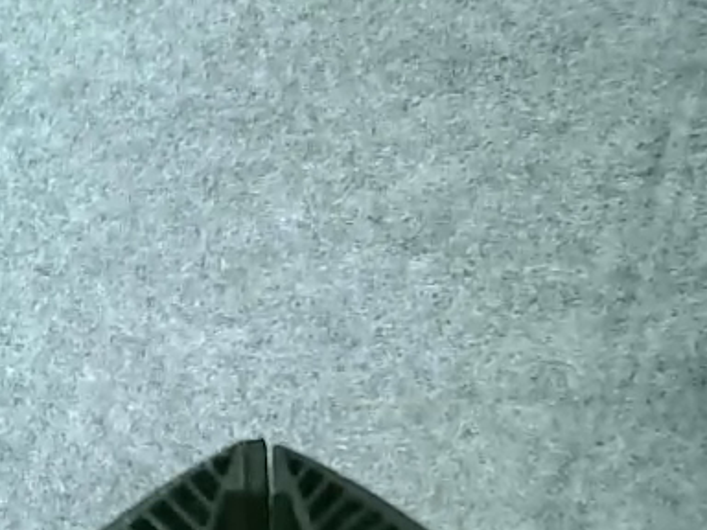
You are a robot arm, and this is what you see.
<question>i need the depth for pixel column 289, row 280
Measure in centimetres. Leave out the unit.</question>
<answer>27.3</answer>
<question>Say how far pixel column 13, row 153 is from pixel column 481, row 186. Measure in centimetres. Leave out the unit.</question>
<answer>20.4</answer>
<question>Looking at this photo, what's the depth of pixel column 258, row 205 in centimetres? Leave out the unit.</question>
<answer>28.5</answer>
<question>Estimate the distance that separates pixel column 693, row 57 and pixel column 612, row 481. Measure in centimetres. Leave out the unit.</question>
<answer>11.7</answer>
